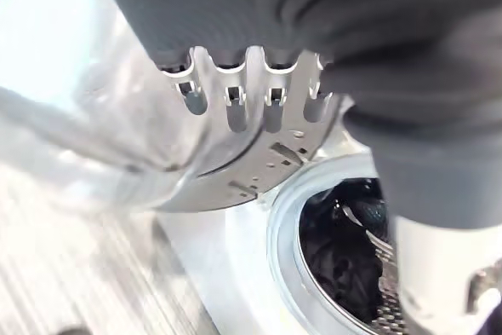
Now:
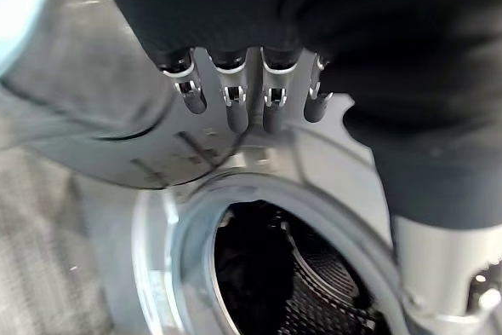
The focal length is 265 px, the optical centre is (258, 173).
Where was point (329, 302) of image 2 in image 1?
hidden
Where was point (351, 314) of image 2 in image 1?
hidden
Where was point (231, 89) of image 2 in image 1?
on the gripper
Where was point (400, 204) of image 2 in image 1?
on the gripper
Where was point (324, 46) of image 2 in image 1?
on the gripper
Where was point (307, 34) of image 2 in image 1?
on the gripper
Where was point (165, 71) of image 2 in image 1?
on the gripper
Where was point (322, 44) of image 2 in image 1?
on the gripper
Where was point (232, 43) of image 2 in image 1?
on the gripper
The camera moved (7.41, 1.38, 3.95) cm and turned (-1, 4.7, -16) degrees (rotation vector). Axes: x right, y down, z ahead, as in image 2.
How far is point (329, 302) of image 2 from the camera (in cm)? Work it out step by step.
In image 1: hidden, so can't triangulate
Depth by eye: about 69.9 cm
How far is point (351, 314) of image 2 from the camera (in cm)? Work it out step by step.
In image 1: hidden, so can't triangulate
Depth by eye: about 68.2 cm
